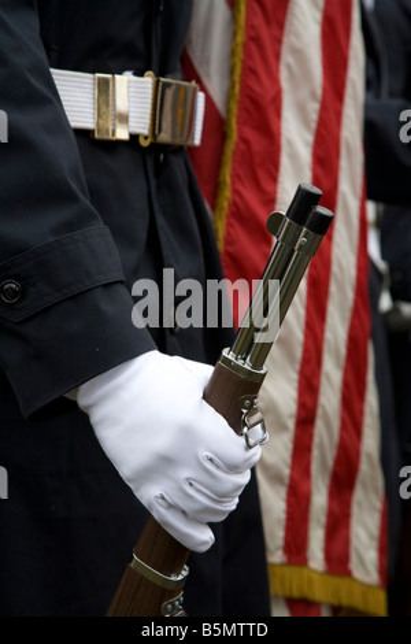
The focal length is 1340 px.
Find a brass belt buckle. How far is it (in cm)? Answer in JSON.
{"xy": [171, 113], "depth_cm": 120.6}
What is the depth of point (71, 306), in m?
1.042
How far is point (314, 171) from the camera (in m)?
1.467
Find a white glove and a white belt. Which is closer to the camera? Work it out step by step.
White glove: pixel (169, 443), depth: about 102.7 cm
White belt: pixel (133, 107), depth: about 117.6 cm
Depths: 102.7 < 117.6
Answer: white glove
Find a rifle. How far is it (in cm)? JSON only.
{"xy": [230, 398], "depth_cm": 105.7}
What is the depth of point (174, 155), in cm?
123.6
